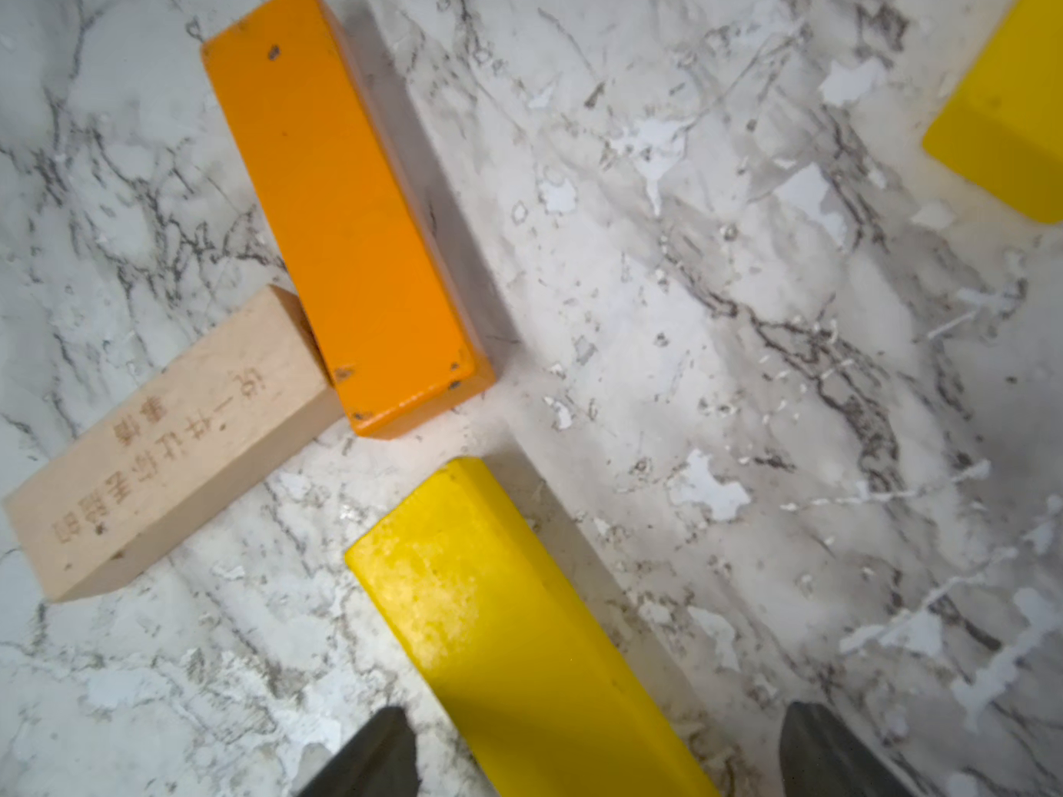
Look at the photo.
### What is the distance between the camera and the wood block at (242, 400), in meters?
The depth of the wood block at (242, 400) is 0.104 m.

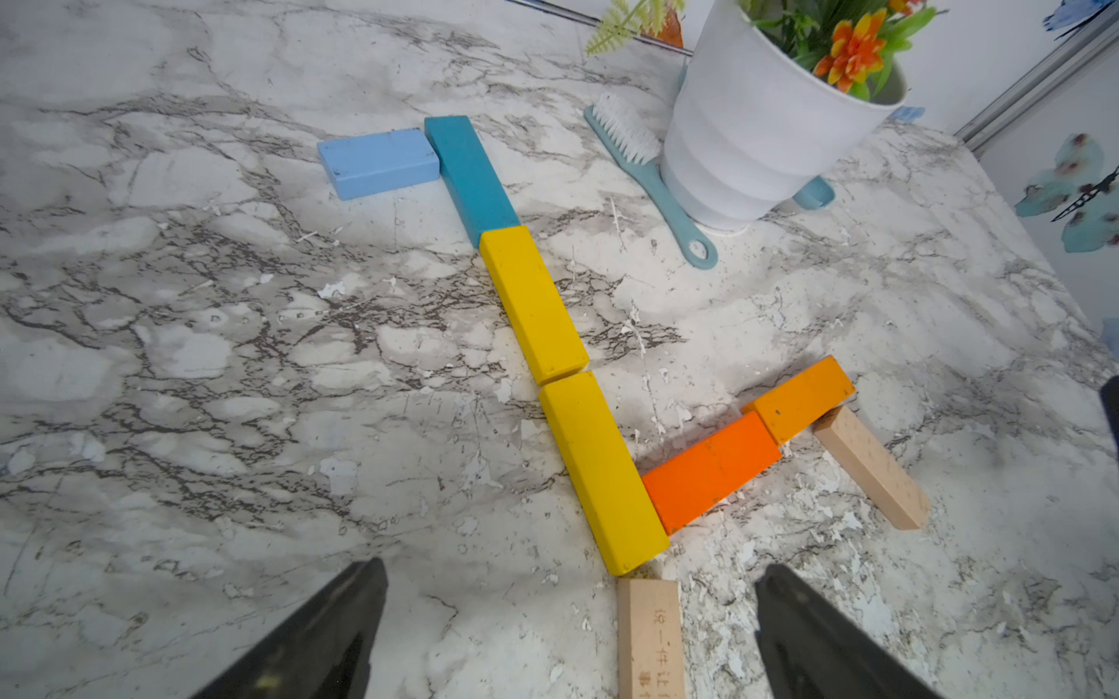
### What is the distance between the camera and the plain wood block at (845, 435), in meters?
The depth of the plain wood block at (845, 435) is 0.249 m.

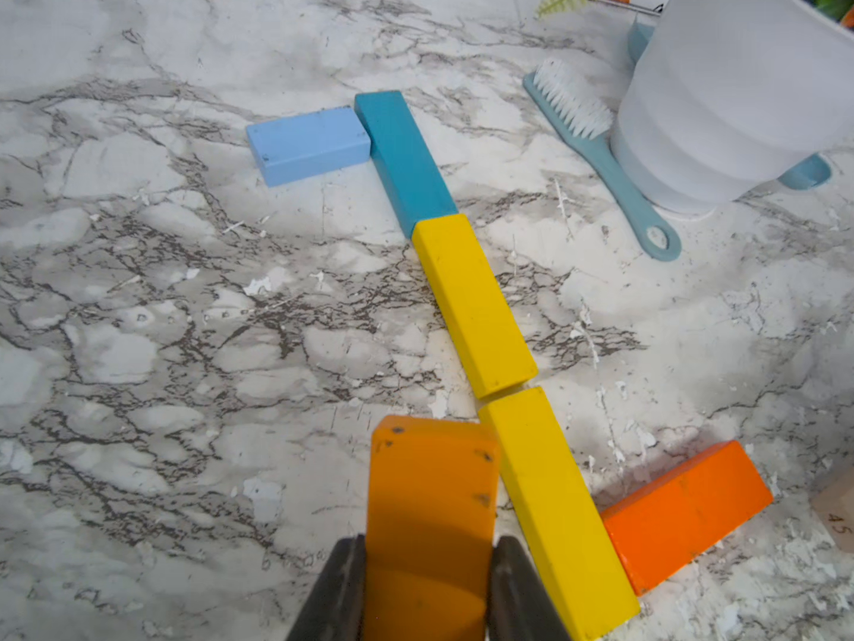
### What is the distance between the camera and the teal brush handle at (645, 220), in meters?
The depth of the teal brush handle at (645, 220) is 0.263 m.

